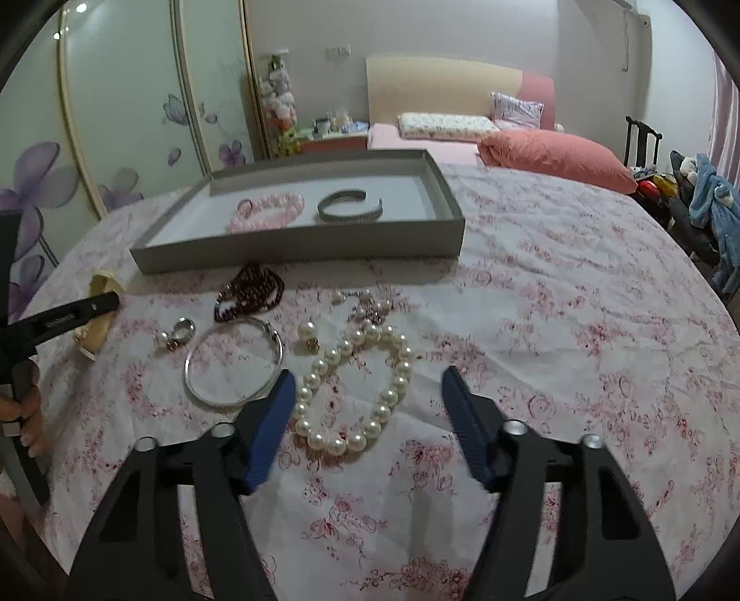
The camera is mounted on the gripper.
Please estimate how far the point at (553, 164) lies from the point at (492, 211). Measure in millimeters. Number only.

938

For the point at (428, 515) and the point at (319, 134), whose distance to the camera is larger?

point at (319, 134)

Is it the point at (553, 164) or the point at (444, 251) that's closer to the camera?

point at (444, 251)

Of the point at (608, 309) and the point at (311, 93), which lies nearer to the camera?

point at (608, 309)

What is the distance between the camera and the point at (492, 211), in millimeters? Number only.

278

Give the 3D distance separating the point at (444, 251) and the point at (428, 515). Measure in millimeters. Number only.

182

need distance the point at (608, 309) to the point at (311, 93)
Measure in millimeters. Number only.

2308

